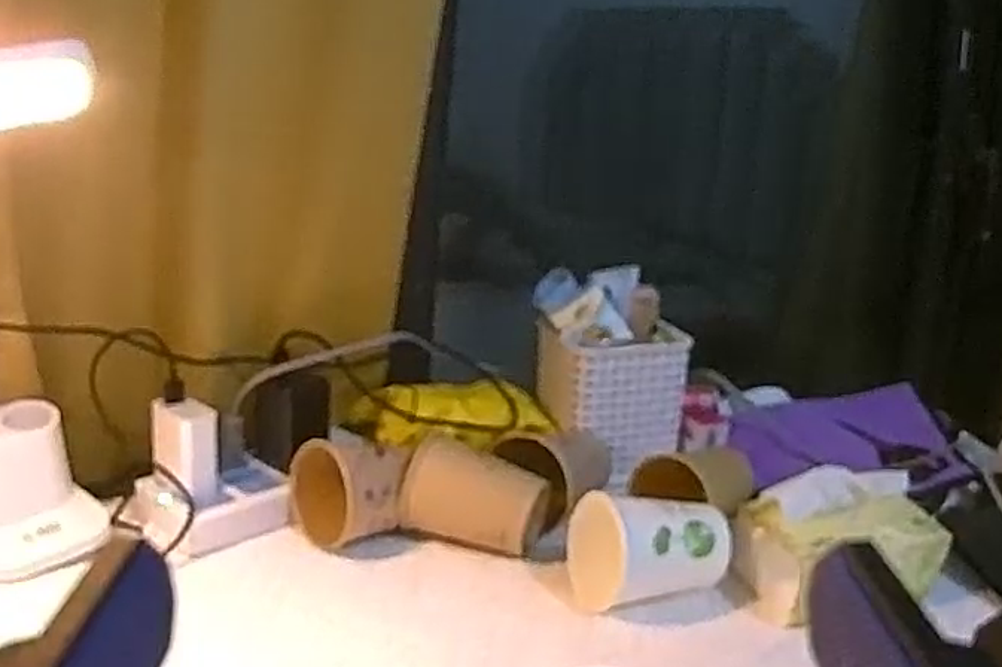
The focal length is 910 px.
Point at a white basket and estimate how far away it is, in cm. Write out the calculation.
Location: (618, 393)
Edge pixels: (544, 404), (681, 404)
Span in pixels = 681 − 544 = 137 px
Real span ≈ 10.8 cm
Depth = focal length × real span / span in pixels = 910 × 10.8 / 137 = 71.7 cm
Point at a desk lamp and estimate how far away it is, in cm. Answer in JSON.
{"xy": [14, 502], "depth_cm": 52.2}
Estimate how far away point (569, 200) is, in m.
1.016
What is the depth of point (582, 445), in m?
0.642
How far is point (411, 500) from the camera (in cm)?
58.6
